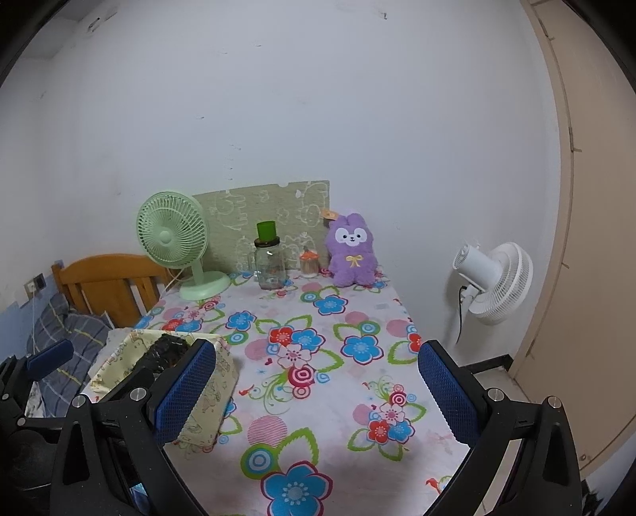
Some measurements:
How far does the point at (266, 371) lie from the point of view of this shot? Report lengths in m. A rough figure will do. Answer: 0.41m
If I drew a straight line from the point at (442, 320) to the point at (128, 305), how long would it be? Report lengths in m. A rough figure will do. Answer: 1.38m
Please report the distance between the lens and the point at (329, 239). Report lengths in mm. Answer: 715mm
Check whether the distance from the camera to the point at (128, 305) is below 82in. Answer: yes
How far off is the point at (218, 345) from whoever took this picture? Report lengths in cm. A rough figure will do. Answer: 34cm
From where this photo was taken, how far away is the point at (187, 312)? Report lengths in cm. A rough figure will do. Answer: 60cm
